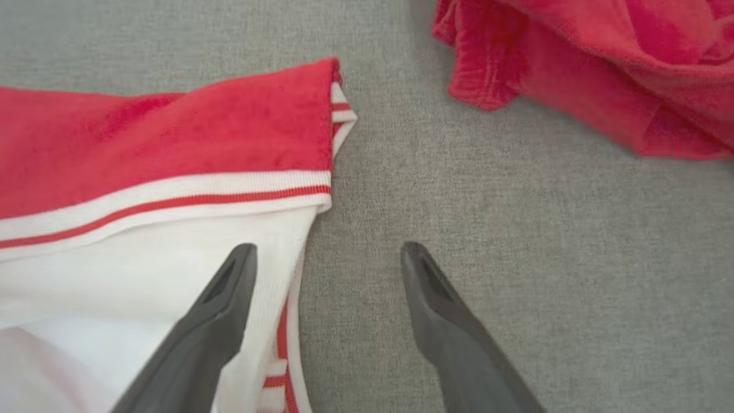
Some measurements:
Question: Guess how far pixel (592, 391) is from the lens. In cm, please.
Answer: Approximately 13.1 cm.

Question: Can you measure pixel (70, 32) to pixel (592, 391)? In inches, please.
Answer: It comes to 11.4 in.

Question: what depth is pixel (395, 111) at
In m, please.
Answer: Around 0.161 m.

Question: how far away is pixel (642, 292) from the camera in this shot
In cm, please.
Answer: It's about 14.1 cm away.

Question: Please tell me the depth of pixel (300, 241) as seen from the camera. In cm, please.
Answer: It's about 12.9 cm away.

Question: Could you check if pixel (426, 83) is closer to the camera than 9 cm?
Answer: no

